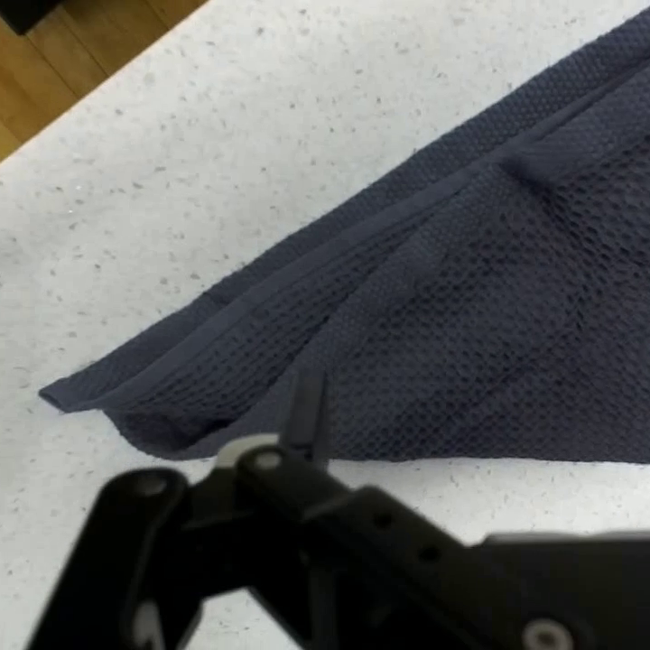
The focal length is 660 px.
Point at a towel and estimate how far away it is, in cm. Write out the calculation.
Position in the image: (485, 343)
Edge pixels: (403, 162), (592, 461)
Span in the image = √((592 - 403)² + (461 - 162)²) = 354 px
True span ≈ 15.6 cm
Distance = focal length × true span / span in the image = 660 × 15.6 / 354 = 29.1 cm
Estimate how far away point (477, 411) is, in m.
0.291
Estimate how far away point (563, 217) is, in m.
0.252
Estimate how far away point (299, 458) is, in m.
0.114
